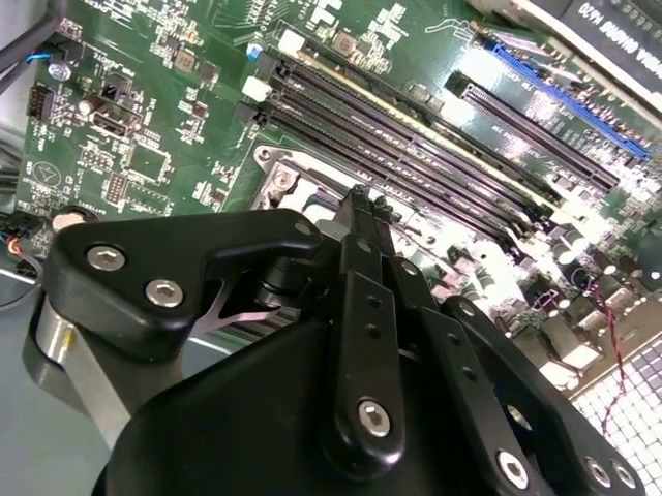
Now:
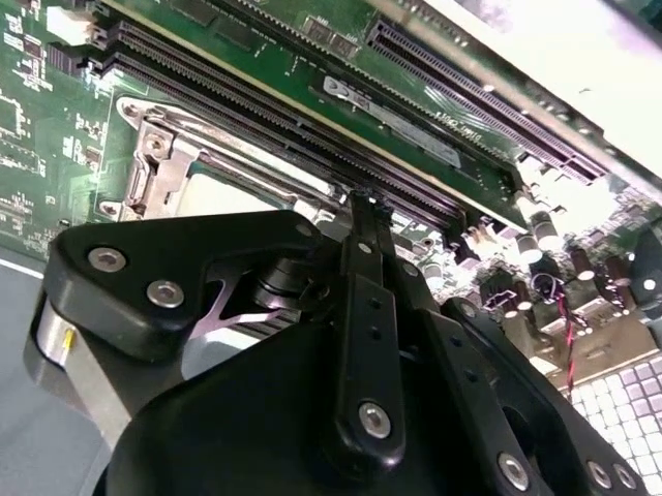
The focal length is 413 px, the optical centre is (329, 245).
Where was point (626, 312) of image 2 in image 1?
[643, 299]
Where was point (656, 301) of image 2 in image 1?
out of view
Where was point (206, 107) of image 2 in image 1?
[330, 149]
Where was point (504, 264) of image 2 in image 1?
[541, 272]
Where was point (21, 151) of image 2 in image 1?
[155, 196]
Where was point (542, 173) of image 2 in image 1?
[569, 190]
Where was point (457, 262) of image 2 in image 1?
[517, 264]
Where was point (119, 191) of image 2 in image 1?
hidden
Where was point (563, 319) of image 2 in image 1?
[596, 312]
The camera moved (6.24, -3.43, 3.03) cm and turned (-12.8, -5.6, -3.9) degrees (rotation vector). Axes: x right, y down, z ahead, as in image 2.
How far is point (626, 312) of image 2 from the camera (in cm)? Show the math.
Match in image 1: (643, 299)
Lens distortion: small
Corrected for the turn = (643, 299) rotated by (12.8, 5.6, 3.9) degrees = (706, 231)
Disparity in y = 231 − 312 = -81 px
Pixels from centre = 231 − 245 = -14 px
Depth = (focal length × move down − pixels from centre × move ahead) ÷ disparity = (413 × (-3.43) − (-14) × 3.03) ÷ (-81) = (-1416.59 − (-42.42)) ÷ (-81) = -1374.17 ÷ (-81) = 17.0 cm
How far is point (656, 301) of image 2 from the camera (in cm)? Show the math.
Match in image 1: out of view, so can't triangulate
Depth ≈ 15.6 cm
